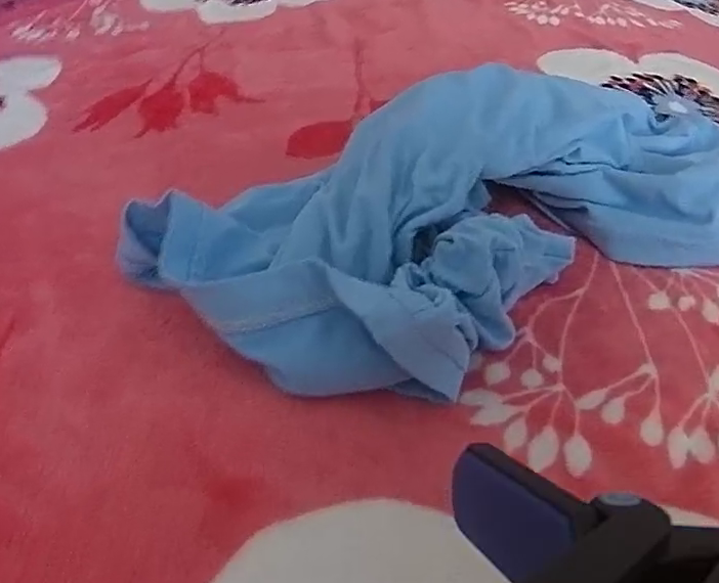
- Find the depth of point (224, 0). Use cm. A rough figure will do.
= 74
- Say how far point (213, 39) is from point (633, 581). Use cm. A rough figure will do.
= 63
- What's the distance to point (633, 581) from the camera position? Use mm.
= 85
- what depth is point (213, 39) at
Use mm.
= 641
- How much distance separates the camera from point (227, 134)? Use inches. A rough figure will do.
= 19
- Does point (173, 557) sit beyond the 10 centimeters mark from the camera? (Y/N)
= Y
